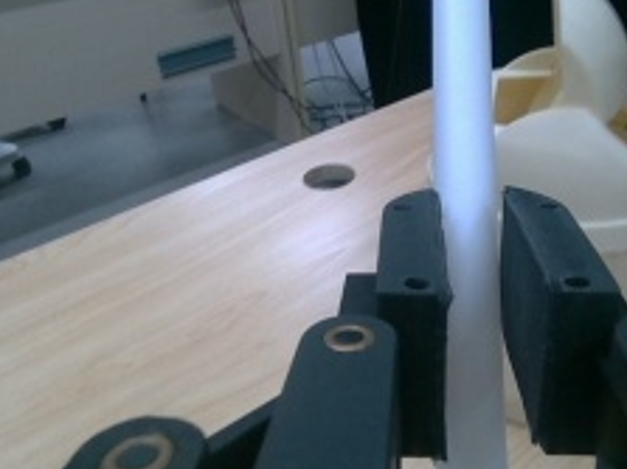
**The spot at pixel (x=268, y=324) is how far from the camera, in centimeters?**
The depth is 42.4 cm.

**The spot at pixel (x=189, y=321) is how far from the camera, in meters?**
The spot at pixel (x=189, y=321) sits about 0.437 m away.

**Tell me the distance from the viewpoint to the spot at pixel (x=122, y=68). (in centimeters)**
Depth: 150.8 cm.

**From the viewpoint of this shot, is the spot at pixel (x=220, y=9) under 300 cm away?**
Yep

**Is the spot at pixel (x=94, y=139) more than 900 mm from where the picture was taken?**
Yep

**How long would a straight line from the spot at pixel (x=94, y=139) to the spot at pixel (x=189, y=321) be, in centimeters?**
About 181.0 cm, straight-line.

